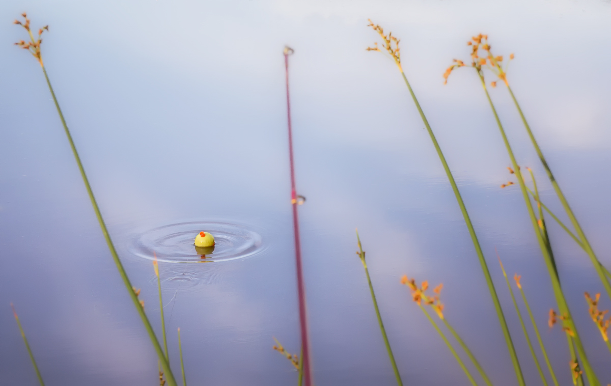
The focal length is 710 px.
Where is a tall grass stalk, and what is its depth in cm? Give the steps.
Location: (161, 305)
Endpoints: (154, 251), (168, 361)
Size in pixels = sqrt((168 - 154)^2 + (361 - 251)^2) = 111 px
Physical size: about 12.0 cm
Distance from the camera = focal length * physical size / size in pixels = 710 * 12.0 / 111 = 76.8 cm
